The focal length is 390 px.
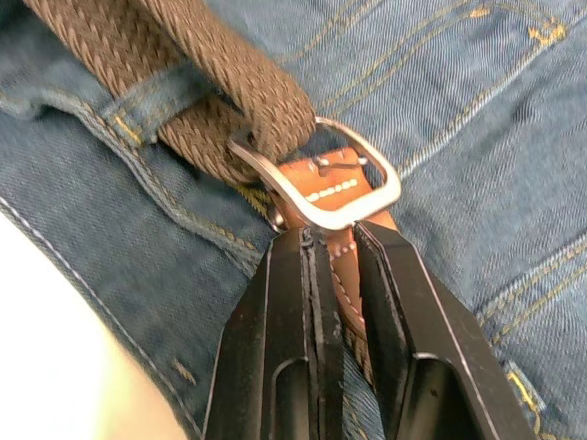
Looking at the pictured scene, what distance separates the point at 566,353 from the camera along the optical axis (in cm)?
10.7

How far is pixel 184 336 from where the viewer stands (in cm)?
11.3

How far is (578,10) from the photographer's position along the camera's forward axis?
17.4 cm

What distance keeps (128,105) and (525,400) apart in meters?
0.140

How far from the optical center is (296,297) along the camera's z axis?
2.60 inches

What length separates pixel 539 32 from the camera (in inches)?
6.59

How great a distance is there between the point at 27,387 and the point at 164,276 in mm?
48

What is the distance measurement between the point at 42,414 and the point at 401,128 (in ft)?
0.481

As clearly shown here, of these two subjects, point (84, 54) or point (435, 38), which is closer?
point (84, 54)

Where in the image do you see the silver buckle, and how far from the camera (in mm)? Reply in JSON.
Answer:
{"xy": [389, 180], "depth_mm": 113}

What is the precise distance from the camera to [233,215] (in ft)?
0.409

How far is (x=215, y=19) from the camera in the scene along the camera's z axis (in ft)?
0.363

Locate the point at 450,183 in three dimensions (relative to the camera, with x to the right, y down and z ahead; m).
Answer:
(0.056, -0.013, 0.139)

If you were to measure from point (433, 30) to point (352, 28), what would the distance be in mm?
35

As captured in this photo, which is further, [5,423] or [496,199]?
[496,199]

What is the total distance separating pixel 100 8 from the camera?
0.123m

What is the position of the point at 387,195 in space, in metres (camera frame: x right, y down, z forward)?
(0.026, -0.007, 0.107)
